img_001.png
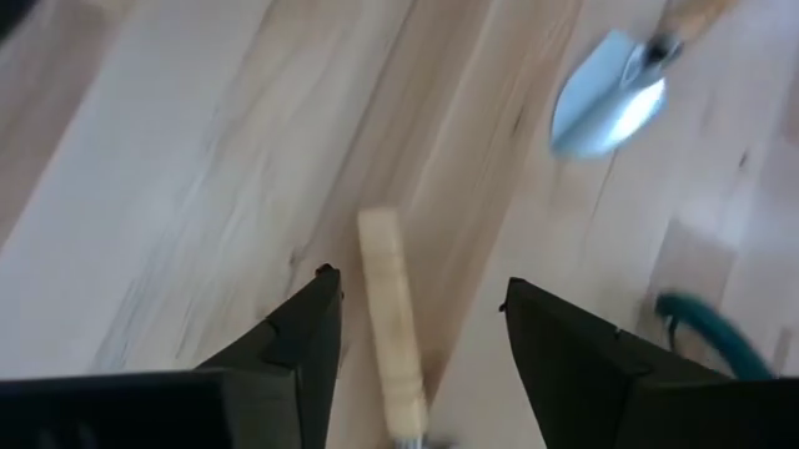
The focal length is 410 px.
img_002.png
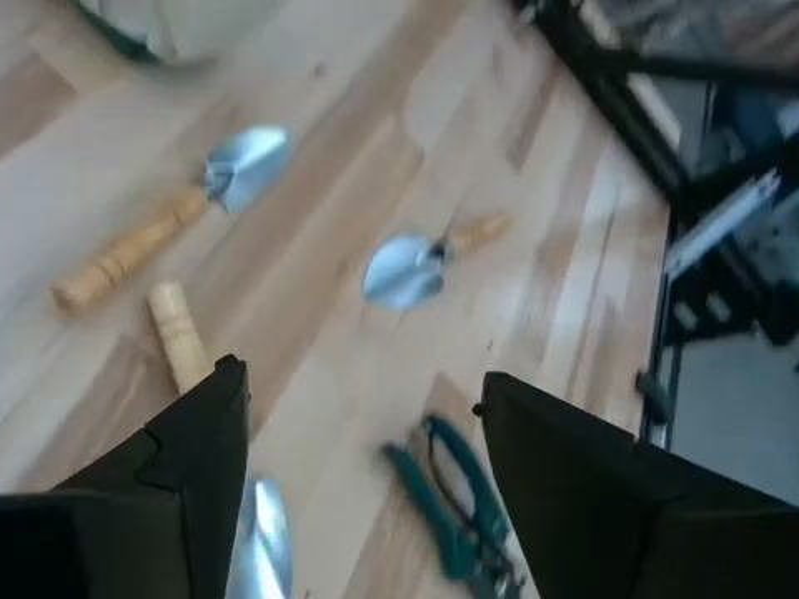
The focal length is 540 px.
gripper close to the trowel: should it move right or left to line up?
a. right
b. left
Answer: b
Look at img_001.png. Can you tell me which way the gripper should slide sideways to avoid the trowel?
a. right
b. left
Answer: b
